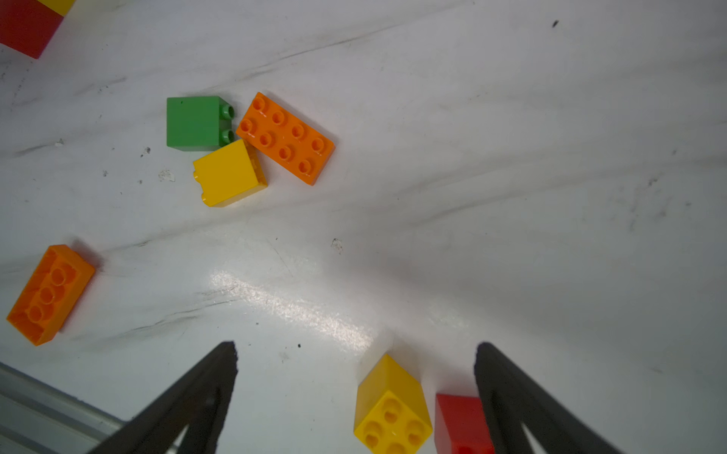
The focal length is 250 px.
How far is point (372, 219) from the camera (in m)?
0.180
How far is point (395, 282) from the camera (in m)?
0.179
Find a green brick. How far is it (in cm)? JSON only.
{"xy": [198, 115], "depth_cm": 17.4}
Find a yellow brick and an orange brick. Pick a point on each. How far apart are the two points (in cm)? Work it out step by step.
Yellow brick: at (228, 172), depth ≈ 17.3 cm
Orange brick: at (273, 129), depth ≈ 17.7 cm
Gap in the image plane ≈ 4.1 cm
Depth gap = 17.7 − 17.3 = 0.4 cm
Straight-line distance = √(gap in the image plane² + depth gap²) = √(4.1² + 0.4²) = 4.1 cm
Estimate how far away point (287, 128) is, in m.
0.176
